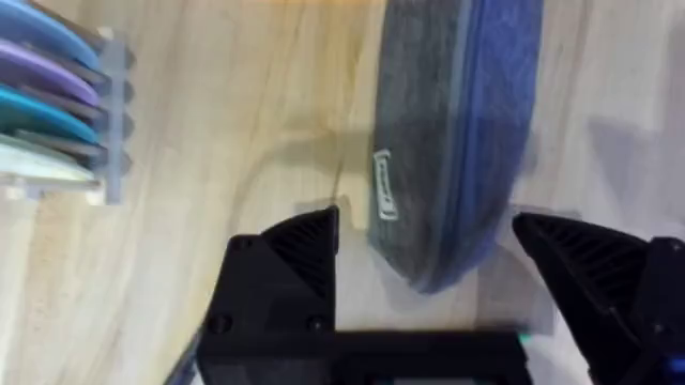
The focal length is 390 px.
Operator: How far into the scene is the bag at <455, 127>, counting from the camera (inches)?
Robot: 7.0
Operator: Straight-line distance, the surface at <283, 343> to the bag at <455, 127> (inches)?
Robot: 4.8
Operator: What distance is the surface at <157, 290> from the camera at (inches)?
Robot: 11.2
Operator: Checking: how far is the surface at <595, 98> from my camera right now (inches)?
Robot: 9.4
Operator: The surface at <416, 276> and the surface at <157, 290>: distance (inches)?
Robot: 7.6
Operator: Find the distance between the surface at <416, 276> and the camera. Measure in inches.
Robot: 7.9
